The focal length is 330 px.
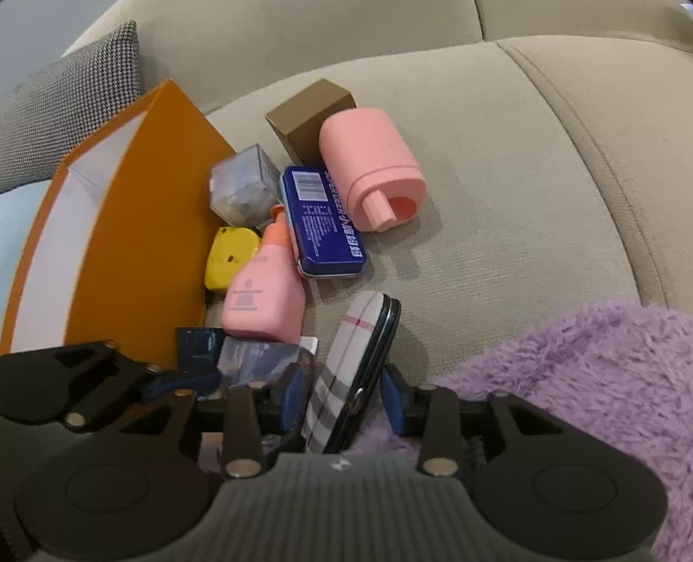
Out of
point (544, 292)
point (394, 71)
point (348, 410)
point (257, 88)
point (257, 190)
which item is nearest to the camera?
point (348, 410)

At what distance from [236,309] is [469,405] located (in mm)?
138

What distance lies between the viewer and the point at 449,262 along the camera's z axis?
0.675 feet

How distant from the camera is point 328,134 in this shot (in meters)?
0.213

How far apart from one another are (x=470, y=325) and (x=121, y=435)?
17.8 centimetres

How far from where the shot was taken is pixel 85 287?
141mm

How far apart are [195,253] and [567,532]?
0.828ft

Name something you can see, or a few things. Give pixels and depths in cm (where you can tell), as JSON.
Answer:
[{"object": "clear plastic cube", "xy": [244, 187]}, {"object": "purple fluffy blanket", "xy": [572, 371]}, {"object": "beige sofa seat cushion", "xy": [505, 178], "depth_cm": 22.0}, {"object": "spout", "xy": [371, 165], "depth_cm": 19.0}, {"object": "yellow rounded tape-measure case", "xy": [230, 257], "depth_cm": 23.1}, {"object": "brown cardboard cube", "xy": [311, 114], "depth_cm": 21.8}]

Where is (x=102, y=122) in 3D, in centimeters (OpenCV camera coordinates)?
(-35.7, -24.3, 35.8)

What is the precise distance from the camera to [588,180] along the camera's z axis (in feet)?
0.648

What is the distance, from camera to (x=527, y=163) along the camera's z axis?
0.220 metres

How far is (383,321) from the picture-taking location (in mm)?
137

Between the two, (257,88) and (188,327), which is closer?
(188,327)

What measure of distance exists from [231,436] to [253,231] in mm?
195

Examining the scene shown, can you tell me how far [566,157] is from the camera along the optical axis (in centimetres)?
21.1

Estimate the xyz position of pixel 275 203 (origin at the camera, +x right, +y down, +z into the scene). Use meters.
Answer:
(-0.051, -0.057, 0.236)

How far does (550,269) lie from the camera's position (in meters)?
0.183

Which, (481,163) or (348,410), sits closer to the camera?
(348,410)
